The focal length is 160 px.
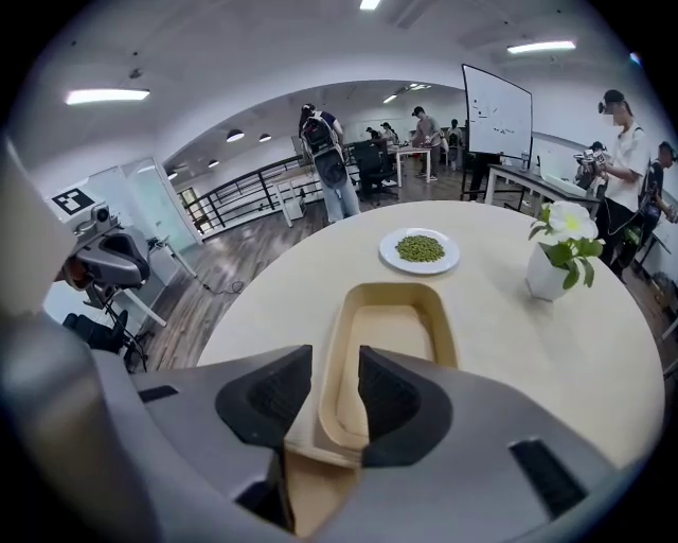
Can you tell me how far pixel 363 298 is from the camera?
0.210 meters

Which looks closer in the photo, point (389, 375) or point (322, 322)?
point (389, 375)

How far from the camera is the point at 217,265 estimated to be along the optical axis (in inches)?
84.33

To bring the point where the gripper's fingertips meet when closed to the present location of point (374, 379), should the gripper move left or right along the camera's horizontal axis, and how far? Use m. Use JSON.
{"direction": "right", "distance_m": 0.029}

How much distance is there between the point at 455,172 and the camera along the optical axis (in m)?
3.645

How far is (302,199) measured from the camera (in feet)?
9.268

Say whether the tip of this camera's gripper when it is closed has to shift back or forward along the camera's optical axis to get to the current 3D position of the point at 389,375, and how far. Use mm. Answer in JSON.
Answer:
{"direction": "back", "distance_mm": 35}

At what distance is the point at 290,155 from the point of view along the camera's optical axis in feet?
12.349

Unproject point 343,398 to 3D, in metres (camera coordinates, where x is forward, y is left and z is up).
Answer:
(0.141, -0.006, -0.135)

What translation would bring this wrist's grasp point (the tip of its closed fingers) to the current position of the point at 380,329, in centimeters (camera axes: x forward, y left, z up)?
(8.4, -6.0, -2.3)

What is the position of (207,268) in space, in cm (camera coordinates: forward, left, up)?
(216.6, 211.8, 0.1)

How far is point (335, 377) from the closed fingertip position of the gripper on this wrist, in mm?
62

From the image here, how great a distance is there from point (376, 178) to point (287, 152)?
2894 millimetres

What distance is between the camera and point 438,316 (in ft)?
0.515

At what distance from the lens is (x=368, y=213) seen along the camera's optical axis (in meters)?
0.482

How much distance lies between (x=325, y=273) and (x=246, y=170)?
16.723 feet

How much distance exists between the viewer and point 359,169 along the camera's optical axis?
2.448m

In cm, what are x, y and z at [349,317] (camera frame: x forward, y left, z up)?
(19.3, -1.3, -6.0)

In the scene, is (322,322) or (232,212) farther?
(232,212)

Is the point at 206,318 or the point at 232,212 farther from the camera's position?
the point at 232,212

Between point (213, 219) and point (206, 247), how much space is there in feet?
3.035

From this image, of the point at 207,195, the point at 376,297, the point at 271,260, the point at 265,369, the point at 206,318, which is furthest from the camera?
the point at 207,195

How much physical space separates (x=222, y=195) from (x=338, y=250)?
452.0 centimetres

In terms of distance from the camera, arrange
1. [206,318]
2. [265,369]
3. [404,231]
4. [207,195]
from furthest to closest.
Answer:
[207,195] > [206,318] > [404,231] > [265,369]

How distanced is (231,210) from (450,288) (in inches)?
176.94

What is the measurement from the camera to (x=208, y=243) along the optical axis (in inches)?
120.49

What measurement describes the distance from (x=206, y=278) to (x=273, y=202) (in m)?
2.226
